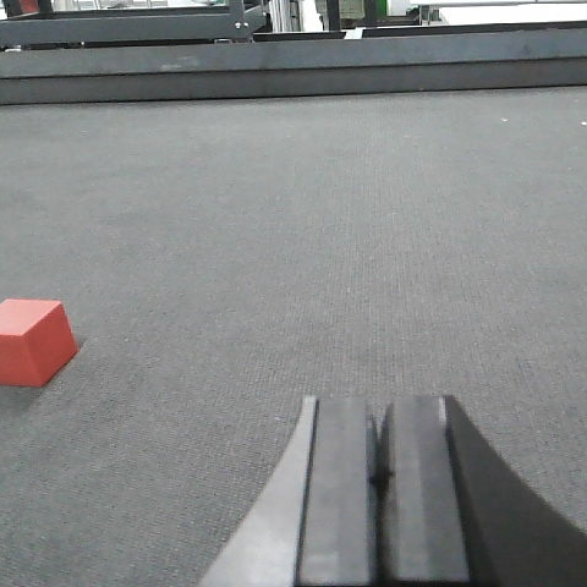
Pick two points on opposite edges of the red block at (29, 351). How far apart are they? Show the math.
Physical size: about 5.0 cm
Opposite edges: (29, 300), (29, 385)
Apparent size = 385 - 300 = 85 px
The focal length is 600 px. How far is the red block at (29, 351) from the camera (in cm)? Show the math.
Distance from the camera = focal length * physical size / apparent size = 600 * 5.0 / 85 = 35.3 cm
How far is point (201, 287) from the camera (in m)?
0.429
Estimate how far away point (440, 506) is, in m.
0.083
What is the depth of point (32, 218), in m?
0.550
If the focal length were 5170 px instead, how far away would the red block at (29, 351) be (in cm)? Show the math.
Distance from the camera = focal length * physical size / apparent size = 5170 * 5.0 / 85 = 304.1 cm
